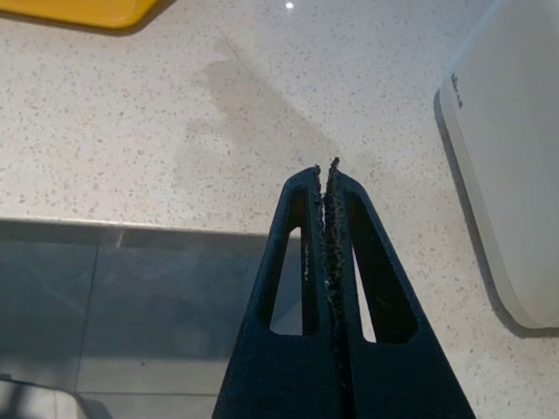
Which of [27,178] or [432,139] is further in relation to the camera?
[432,139]

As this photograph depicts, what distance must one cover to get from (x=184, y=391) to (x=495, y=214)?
90.5 cm

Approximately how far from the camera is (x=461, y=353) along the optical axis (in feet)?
1.158

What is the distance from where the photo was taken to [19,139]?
36.4cm

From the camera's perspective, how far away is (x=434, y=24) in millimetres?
512

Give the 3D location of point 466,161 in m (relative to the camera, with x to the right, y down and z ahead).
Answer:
(0.146, -0.038, 0.396)

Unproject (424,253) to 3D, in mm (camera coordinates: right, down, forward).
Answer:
(110, 33, 386)

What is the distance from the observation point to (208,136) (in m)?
0.397

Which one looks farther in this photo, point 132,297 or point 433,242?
point 132,297

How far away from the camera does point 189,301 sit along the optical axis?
122.0 cm

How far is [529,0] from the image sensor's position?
326mm

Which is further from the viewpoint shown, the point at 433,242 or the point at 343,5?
the point at 343,5

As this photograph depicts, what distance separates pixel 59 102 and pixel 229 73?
139 mm

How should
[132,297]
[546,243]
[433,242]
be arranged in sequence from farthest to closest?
[132,297], [433,242], [546,243]

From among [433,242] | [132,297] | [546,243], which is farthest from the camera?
[132,297]

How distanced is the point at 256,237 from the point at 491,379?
0.190 meters

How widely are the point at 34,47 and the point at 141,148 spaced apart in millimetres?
129

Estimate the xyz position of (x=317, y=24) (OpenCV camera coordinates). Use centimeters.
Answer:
(3.6, -17.6, 47.9)

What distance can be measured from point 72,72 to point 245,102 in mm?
139

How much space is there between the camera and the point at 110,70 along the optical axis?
0.408 m

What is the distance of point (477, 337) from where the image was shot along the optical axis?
0.361 metres

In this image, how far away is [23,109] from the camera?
376mm

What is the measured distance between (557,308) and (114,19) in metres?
0.394
